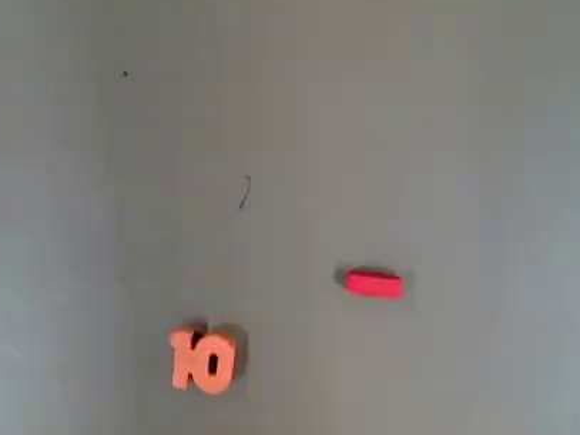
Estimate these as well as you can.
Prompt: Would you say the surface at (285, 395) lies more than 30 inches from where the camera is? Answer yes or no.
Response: no

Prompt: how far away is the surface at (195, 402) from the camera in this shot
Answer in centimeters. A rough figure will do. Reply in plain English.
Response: The distance between the lens and the surface at (195, 402) is 35 centimeters.

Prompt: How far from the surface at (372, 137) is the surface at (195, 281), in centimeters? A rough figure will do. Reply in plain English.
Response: The segment joining the surface at (195, 281) and the surface at (372, 137) has a length of 14 centimeters.

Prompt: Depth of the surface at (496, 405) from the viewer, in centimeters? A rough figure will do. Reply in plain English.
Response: The surface at (496, 405) lies at roughly 34 centimeters from the camera.

